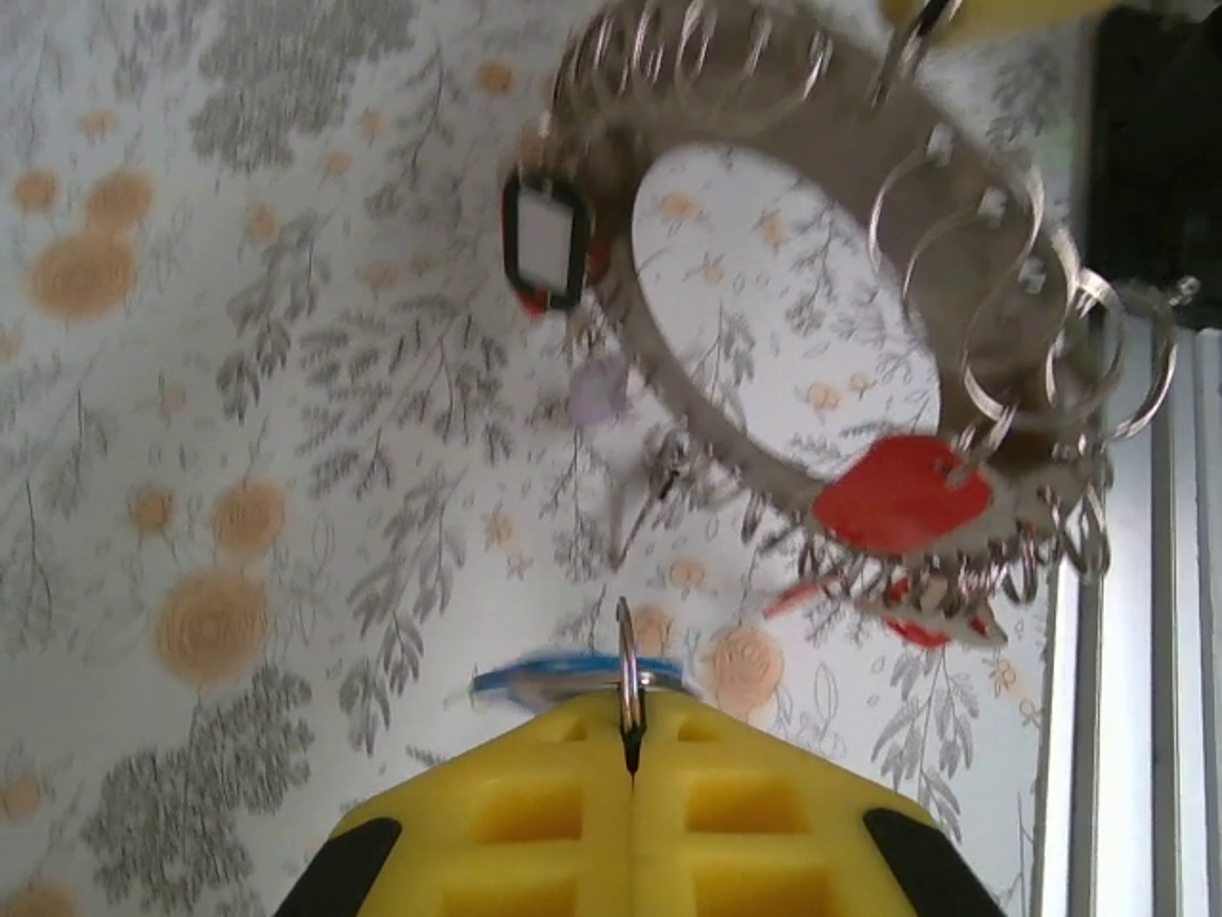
If the red tag at pixel (x=892, y=505) were moved to exactly where the lilac tag at pixel (x=600, y=381) is, would it look bigger in the photo?
No.
If this shot were printed on clear film and looked at from the front, would the lilac tag at pixel (x=600, y=381) appear on the right or left of the red tag at pixel (x=892, y=505)?
Left.
If the arm must approach the red tag at pixel (x=892, y=505) from the side without crossing over the lilac tag at pixel (x=600, y=381) in the image, should it come from the right or left?
Right.
